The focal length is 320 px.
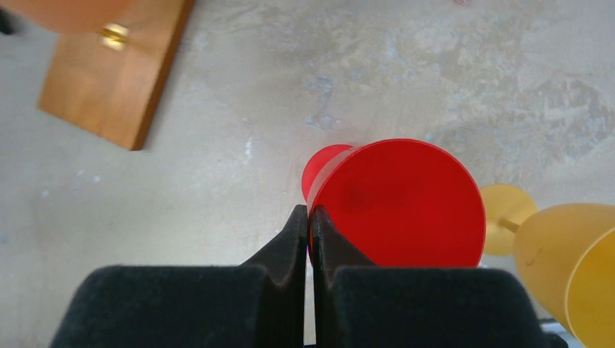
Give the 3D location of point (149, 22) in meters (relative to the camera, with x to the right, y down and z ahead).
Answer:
(-0.169, -0.161, 0.321)

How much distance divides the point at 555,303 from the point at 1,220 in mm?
561

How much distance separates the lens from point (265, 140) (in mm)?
341

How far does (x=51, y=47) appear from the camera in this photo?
35.5 centimetres

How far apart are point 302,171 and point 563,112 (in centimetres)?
26.7

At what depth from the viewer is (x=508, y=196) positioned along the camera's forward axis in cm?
31.5

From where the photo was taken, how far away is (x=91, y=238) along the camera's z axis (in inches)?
14.70

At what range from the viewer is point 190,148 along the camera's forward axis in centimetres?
35.0

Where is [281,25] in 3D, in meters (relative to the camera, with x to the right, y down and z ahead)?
(-0.033, -0.160, 0.327)

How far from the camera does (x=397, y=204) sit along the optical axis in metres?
0.164

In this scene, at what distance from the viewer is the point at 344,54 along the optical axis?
0.324 metres

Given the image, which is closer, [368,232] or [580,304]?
[368,232]

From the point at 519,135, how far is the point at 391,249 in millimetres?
237

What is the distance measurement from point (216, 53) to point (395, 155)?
266 millimetres

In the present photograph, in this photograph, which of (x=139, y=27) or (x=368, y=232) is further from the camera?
(x=139, y=27)

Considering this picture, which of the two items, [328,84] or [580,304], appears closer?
[580,304]

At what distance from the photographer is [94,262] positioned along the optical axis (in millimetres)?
376

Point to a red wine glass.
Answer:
[397,202]
